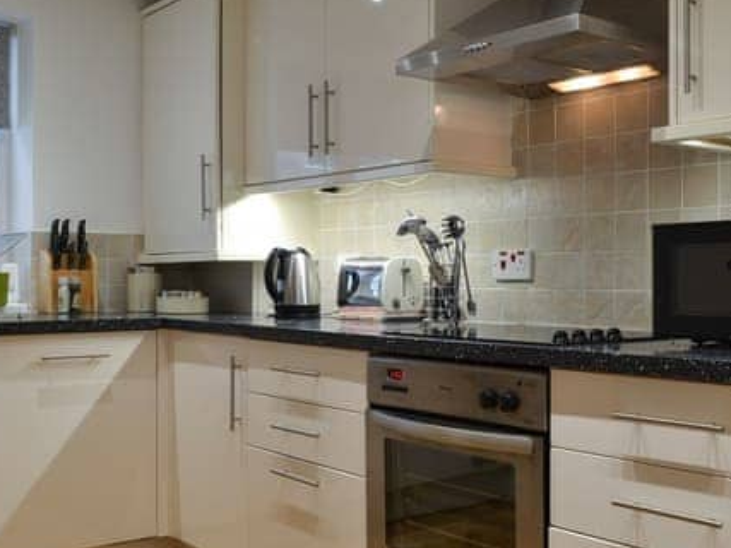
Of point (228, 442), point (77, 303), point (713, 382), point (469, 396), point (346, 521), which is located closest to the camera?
point (713, 382)

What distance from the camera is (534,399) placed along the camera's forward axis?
6.66 ft

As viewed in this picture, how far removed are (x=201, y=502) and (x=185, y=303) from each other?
3.01 ft

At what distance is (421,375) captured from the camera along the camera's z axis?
230 centimetres

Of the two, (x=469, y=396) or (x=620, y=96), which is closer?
(x=469, y=396)

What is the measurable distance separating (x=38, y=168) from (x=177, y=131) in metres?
0.56

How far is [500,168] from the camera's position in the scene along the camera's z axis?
115 inches

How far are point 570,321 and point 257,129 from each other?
1.40 m

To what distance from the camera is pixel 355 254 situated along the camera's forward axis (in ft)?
11.7

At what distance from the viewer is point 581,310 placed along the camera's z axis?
2.76 metres

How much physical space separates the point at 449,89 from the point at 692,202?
30.0 inches

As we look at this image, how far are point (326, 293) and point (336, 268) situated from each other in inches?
4.3

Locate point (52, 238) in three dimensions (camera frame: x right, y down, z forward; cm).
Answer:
(-121, -14, 383)

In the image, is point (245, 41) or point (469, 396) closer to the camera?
point (469, 396)

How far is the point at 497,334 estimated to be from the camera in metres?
2.40

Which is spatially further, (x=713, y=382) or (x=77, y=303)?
(x=77, y=303)

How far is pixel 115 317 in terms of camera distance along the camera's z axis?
338 cm

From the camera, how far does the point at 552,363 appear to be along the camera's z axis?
2.00m

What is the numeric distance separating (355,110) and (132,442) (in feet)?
4.39

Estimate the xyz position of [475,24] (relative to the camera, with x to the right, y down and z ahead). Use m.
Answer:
(0.29, -0.65, 2.56)

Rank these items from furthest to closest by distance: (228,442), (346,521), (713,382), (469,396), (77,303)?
(77,303), (228,442), (346,521), (469,396), (713,382)

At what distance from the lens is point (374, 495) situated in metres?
2.46

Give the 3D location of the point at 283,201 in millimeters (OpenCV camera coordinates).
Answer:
(-310, -275, 3706)
